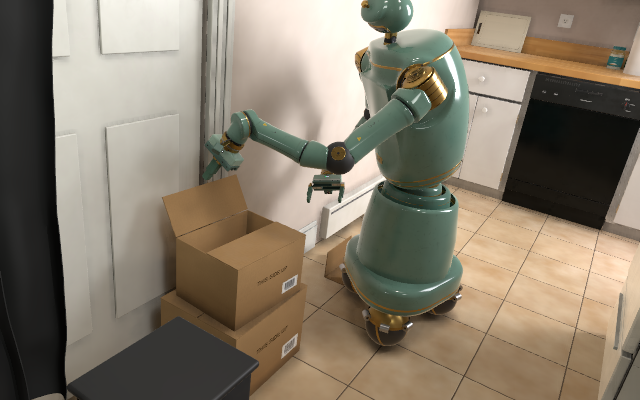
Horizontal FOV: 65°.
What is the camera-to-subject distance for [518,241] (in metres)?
2.816

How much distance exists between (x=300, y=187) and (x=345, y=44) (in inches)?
25.68

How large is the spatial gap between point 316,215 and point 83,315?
4.086ft

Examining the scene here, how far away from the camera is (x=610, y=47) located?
3.282 metres

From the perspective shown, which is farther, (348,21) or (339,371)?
(348,21)

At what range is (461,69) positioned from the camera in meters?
1.526

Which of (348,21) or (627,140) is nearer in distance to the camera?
(348,21)

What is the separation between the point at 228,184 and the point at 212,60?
395 mm

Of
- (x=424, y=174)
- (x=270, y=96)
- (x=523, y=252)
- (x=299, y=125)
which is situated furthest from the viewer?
(x=523, y=252)

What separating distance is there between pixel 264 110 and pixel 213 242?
532 millimetres

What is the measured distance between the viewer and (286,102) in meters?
1.924

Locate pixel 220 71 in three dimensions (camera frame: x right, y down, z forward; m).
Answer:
(-0.303, -0.392, 1.524)

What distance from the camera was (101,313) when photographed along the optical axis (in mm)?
1463

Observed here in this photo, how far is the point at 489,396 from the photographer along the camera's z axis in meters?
1.675

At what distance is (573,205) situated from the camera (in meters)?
3.096

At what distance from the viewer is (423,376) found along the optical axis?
1727 mm

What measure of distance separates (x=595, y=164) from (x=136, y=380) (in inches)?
112.61

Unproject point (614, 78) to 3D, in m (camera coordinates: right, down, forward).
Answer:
(1.637, -0.675, 2.781)

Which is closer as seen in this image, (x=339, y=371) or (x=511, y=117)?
(x=339, y=371)

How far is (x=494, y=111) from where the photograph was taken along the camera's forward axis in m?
3.185

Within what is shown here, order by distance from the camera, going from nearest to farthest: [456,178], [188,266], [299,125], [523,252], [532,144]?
[188,266]
[299,125]
[523,252]
[532,144]
[456,178]

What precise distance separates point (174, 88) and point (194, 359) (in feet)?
2.547

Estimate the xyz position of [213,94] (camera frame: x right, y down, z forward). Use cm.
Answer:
(-32.8, -32.5, 153.9)
